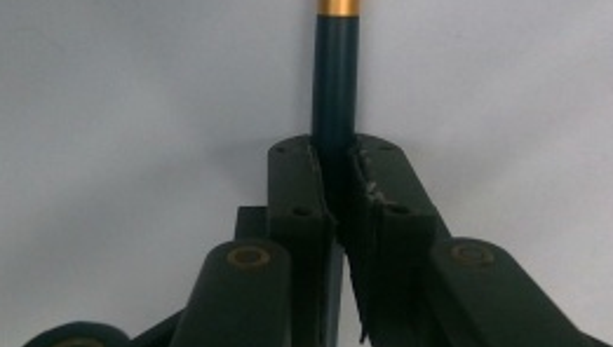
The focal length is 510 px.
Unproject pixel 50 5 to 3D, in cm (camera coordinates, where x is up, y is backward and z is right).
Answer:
(2.9, -8.9, -4.4)

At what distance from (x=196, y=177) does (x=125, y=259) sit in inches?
0.96

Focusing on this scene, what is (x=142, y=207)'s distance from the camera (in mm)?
103

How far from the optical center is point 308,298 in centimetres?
7.5

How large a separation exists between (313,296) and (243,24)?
0.05 m

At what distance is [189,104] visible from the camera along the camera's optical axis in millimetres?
97

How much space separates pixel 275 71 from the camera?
96mm

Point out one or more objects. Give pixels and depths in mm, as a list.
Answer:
- paintbrush [339,59]: 92 mm

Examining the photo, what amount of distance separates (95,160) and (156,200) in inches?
0.55

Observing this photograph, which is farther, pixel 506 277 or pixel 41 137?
pixel 41 137

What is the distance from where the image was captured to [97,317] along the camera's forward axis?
0.364ft

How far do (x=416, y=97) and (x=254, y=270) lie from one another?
51 mm

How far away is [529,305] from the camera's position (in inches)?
2.38

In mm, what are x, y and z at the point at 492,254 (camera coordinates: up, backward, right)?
(-11, -71, 26)

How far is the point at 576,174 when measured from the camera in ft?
0.35

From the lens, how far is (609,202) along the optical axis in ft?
0.36

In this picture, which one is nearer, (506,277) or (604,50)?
(506,277)

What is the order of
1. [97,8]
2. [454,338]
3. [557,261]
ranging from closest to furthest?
[454,338] → [97,8] → [557,261]
